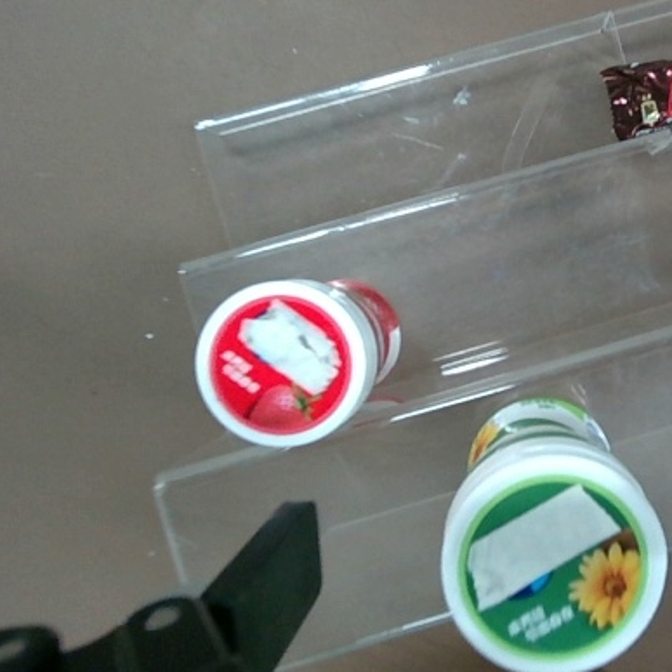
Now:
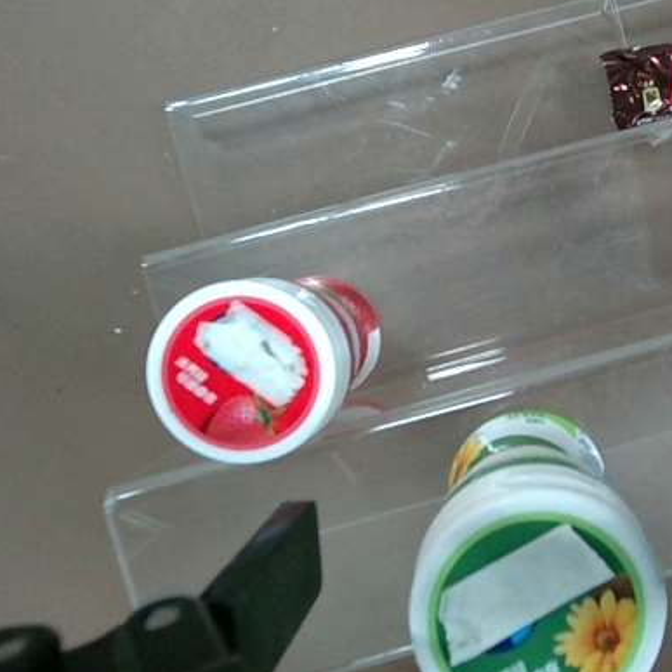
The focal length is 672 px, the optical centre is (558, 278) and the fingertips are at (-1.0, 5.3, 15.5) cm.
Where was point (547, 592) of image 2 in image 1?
[562, 545]
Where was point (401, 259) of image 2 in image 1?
[419, 263]
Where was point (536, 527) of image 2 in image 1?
[552, 488]
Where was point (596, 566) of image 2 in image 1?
[604, 522]
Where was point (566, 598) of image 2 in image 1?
[579, 550]
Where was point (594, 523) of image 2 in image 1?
[602, 484]
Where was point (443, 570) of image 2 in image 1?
[471, 527]
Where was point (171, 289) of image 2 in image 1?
[207, 293]
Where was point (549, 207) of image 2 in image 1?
[555, 213]
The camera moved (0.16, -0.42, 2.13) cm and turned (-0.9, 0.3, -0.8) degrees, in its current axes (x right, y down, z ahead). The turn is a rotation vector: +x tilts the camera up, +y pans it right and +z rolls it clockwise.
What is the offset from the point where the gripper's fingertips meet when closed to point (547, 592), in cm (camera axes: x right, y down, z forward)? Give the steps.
Same point in image 1: (562, 545)
Lens distortion: small
Corrected for the turn = (562, 545) rotated by (0.9, -0.3, 0.8) degrees = (555, 533)
Disparity in y = 533 − 592 = -59 px
Pixels from centre = 533 − 278 = 255 px
Depth = (focal length × move down − pixels from centre × move ahead) ÷ disparity = (672 × (-0.42) − 255 × 2.13) ÷ (-59) = (-282.24 − 543.15) ÷ (-59) = -825.39 ÷ (-59) = 14.0 cm
Right of the camera = (x − centre x) × depth ÷ focal length = (547 − 558) × 14.0 ÷ 672 = -0.2 cm
Down from the camera = (y − centre y) × depth ÷ focal length = (592 − 278) × 14.0 ÷ 672 = 6.5 cm
From the fingertips = (right, down, depth) − fingertips = (-0.2, 6.5, 14.0) − (-1.0, 5.3, 15.5) = (0.8, 1.2, -1.5) cm
Would the fingertips close on that exact spot? maybe
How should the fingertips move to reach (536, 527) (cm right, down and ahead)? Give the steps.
Same point in image 1: (552, 488)
Lens distortion: small
Corrected for the turn = (552, 488) rotated by (0.9, -0.3, 0.8) degrees = (546, 476)
Disparity in y = 476 − 527 = -51 px
Pixels from centre = 476 − 278 = 198 px
Depth = (focal length × move down − pixels from centre × move ahead) ÷ disparity = (672 × (-0.42) − 198 × 2.13) ÷ (-51) = (-282.24 − 421.74) ÷ (-51) = -703.98 ÷ (-51) = 13.8 cm
Right of the camera = (x − centre x) × depth ÷ focal length = (536 − 558) × 13.8 ÷ 672 = -0.5 cm
Down from the camera = (y − centre y) × depth ÷ focal length = (527 − 278) × 13.8 ÷ 672 = 5.1 cm
From the fingertips = (right, down, depth) − fingertips = (-0.5, 5.1, 13.8) − (-1.0, 5.3, 15.5) = (0.5, -0.2, -1.7) cm
Would the fingertips close on that exact spot? yes
